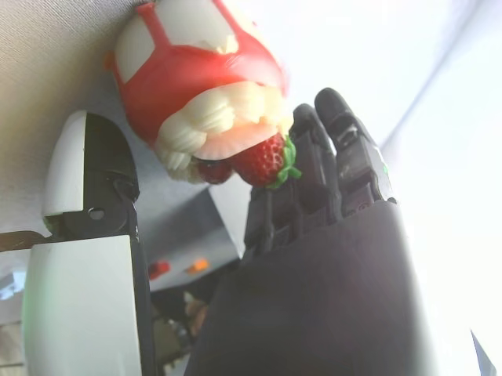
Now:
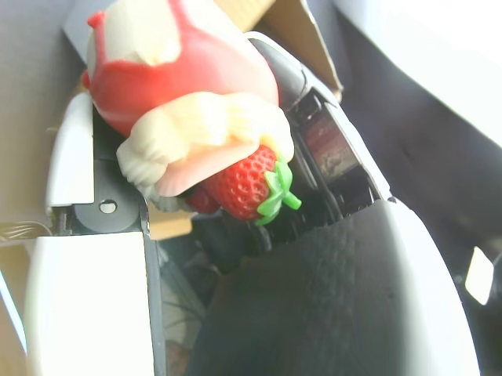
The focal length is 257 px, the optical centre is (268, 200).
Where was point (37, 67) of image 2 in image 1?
[164, 209]
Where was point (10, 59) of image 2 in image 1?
[151, 205]
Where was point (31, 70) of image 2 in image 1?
[158, 210]
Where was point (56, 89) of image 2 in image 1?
[162, 220]
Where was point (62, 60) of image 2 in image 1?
[186, 203]
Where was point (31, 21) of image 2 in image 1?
[192, 185]
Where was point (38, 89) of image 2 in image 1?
[149, 221]
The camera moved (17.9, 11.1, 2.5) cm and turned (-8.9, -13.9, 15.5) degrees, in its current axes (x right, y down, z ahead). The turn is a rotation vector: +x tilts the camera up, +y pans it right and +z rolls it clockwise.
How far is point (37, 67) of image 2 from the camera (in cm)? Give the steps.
In image 1: (164, 209)
Lens distortion: too large to triangulate
Depth ≈ 23.4 cm
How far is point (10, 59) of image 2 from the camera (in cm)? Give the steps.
In image 1: (151, 205)
Lens distortion: too large to triangulate
Depth ≈ 21.6 cm
